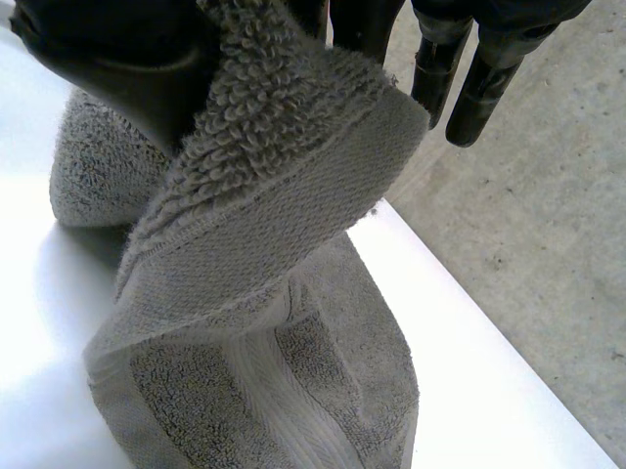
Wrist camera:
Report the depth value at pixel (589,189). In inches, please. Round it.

~22 inches

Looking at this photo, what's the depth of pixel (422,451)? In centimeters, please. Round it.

~31 centimeters

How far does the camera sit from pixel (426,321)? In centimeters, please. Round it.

~49 centimeters

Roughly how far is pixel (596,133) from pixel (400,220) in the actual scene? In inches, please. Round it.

~13 inches

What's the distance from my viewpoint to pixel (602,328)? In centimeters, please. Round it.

~56 centimeters

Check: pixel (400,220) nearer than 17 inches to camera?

No

